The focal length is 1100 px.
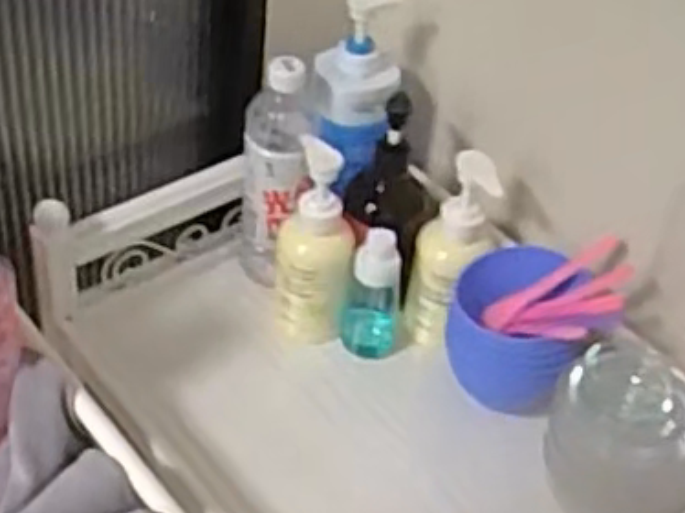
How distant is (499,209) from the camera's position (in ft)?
2.89

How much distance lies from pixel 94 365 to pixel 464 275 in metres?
0.30

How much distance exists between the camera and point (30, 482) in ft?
2.37

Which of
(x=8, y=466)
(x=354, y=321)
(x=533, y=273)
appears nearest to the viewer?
(x=8, y=466)

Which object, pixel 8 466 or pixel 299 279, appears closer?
pixel 8 466

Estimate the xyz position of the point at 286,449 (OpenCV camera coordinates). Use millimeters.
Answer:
(-44, 151, 871)

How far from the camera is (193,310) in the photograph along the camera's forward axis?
0.91m

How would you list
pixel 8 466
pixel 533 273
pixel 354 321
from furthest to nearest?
pixel 354 321 > pixel 533 273 > pixel 8 466

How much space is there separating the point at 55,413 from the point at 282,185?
0.814 feet

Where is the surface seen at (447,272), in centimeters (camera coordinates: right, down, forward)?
(8.1, 1.2, 86.2)

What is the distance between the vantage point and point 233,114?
40.81 inches

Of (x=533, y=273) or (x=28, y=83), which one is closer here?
(x=533, y=273)

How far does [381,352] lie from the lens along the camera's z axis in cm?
91.8

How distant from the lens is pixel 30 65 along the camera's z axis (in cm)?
91.1

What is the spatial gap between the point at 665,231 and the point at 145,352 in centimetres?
41.1

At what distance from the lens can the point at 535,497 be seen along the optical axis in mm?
808

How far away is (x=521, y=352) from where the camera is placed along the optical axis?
0.80 metres

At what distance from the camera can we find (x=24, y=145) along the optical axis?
0.92 meters

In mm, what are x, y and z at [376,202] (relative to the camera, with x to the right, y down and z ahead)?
(27, -43, 876)

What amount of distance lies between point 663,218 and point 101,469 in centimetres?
42.4

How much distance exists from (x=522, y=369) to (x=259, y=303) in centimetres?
22.6

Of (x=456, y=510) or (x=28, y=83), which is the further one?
(x=28, y=83)

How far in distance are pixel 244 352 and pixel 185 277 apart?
0.08m
